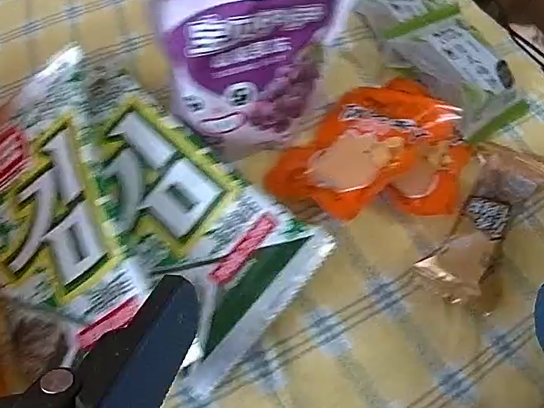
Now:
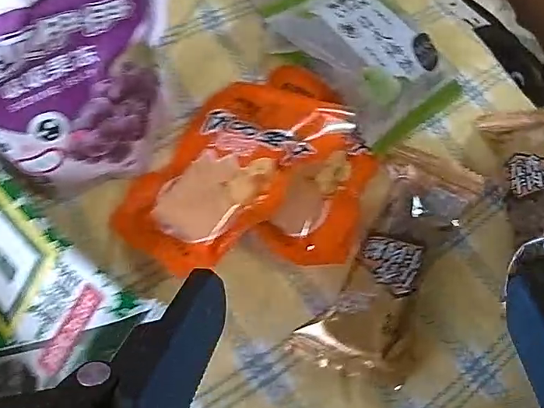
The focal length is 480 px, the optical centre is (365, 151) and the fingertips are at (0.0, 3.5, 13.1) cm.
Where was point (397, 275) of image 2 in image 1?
[492, 224]
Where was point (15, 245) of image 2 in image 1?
[198, 183]
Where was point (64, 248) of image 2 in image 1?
[245, 186]
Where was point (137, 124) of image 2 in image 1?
[298, 105]
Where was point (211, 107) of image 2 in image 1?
[345, 102]
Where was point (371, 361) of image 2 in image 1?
[470, 289]
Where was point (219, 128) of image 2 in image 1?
[355, 116]
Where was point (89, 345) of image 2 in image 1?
[260, 259]
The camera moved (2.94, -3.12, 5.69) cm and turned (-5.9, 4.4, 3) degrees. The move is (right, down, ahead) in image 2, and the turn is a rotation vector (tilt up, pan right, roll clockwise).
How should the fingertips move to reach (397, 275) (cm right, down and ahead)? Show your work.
In image 1: (492, 224)
Lens distortion: small
Corrected for the turn = (492, 224) rotated by (5.9, -4.4, -3) degrees = (455, 168)
Disparity in y = 168 - 275 = -107 px
Pixels from centre = 168 - 151 = 17 px
Depth = (focal length * move down - pixels from centre * move ahead) / disparity = (480 * (-3.12) - 17 * 5.69) / (-107) = (-1497.6 - 96.73) / (-107) = -1594.33 / (-107) = 14.9 cm
Right of the camera = (x - centre x) * depth / focal length = (397 - 365) * 14.9 / 480 = 1.0 cm
Down from the camera = (y - centre y) * depth / focal length = (275 - 151) * 14.9 / 480 = 3.8 cm
From the fingertips = (right, down, depth) - fingertips = (1.0, 3.8, 14.9) - (0.0, 3.5, 13.1) = (1.0, 0.3, 1.8) cm
If I closed now, would that point be between the fingertips? no
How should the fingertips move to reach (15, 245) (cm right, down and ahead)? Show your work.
In image 1: (198, 183)
Lens distortion: too large to triangulate
Depth ~ 11.8 cm
Right of the camera ~ -10.9 cm
Down from the camera ~ 2.9 cm
From the fingertips = (right, down, depth) - fingertips = (-10.9, 2.9, 11.8) - (0.0, 3.5, 13.1) = (-10.9, -0.6, -1.3) cm
If I closed now, would that point be between the fingertips? no
